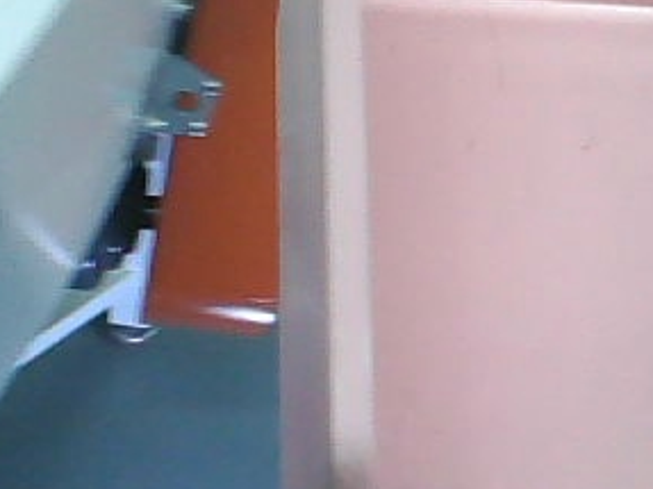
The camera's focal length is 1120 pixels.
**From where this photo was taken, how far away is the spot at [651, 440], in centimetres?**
Approx. 19.7 centimetres

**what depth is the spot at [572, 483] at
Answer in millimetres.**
Approx. 197 millimetres

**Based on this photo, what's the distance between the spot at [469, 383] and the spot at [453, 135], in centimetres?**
Approx. 4.6 centimetres

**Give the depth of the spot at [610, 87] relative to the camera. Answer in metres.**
Approx. 0.209 metres

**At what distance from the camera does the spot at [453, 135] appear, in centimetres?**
Approx. 20.8 centimetres

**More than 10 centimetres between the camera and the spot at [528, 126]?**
Yes

